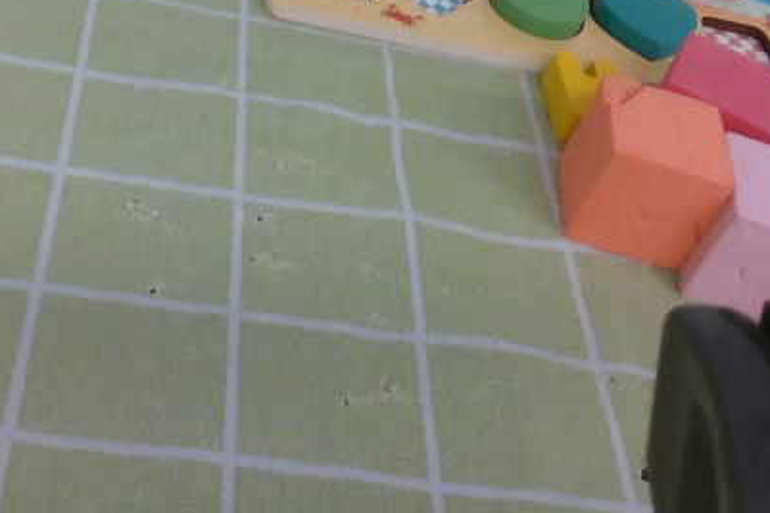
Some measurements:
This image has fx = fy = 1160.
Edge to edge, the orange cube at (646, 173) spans 5.0 centimetres.
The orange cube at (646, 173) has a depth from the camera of 31.0 centimetres.
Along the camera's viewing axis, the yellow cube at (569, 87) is 36.3 centimetres out.
